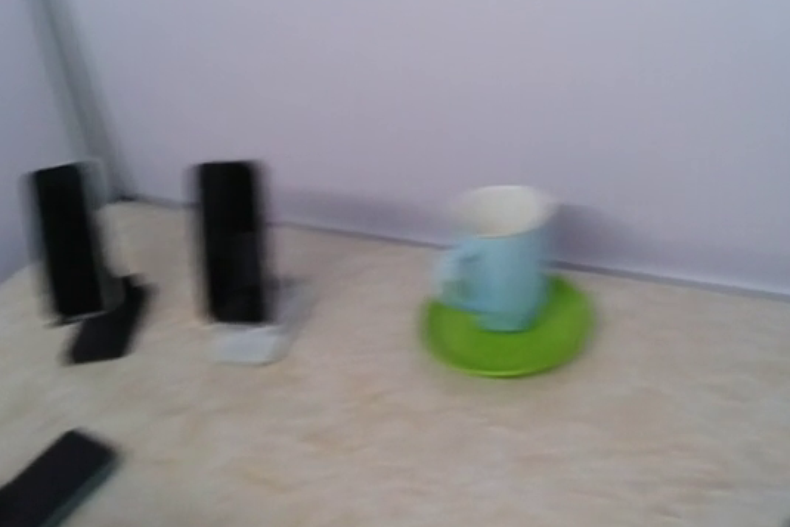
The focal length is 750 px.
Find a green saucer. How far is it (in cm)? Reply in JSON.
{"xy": [493, 355], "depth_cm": 63.7}
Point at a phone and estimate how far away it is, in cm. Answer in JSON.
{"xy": [86, 290], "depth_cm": 68.1}
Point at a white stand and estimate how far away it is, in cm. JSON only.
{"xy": [239, 344], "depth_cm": 68.5}
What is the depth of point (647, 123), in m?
0.654
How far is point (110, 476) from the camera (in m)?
0.567
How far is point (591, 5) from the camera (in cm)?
61.6
